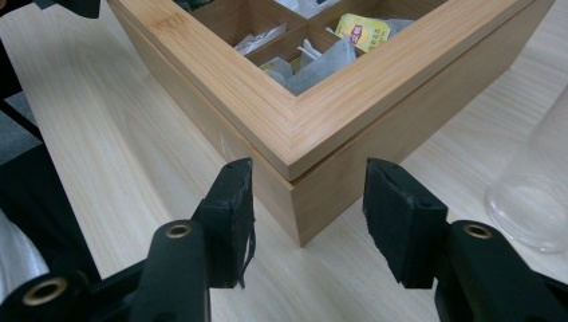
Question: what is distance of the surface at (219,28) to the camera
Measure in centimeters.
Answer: From the viewpoint of this photo, the surface at (219,28) is 21.5 centimeters away.

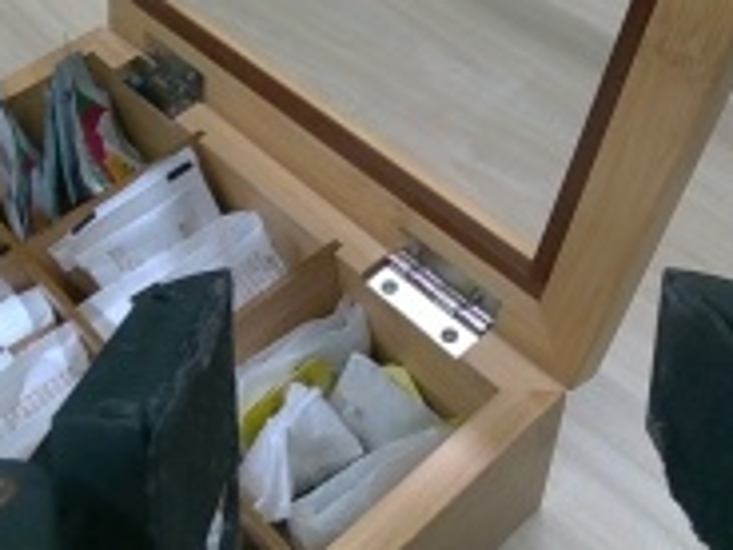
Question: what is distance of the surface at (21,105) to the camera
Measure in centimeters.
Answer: From the viewpoint of this photo, the surface at (21,105) is 31.5 centimeters away.

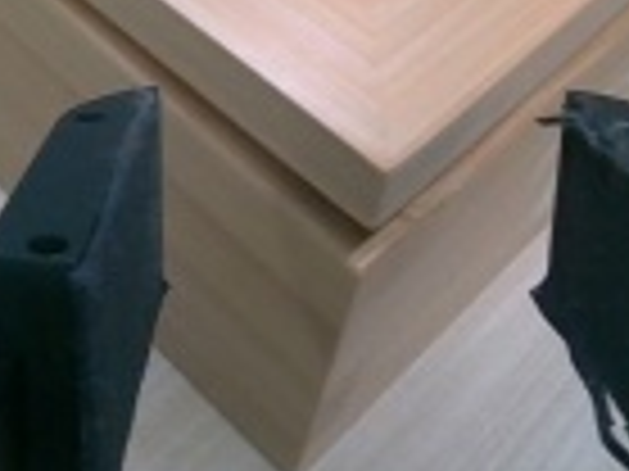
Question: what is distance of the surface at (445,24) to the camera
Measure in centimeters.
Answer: From the viewpoint of this photo, the surface at (445,24) is 11.2 centimeters away.

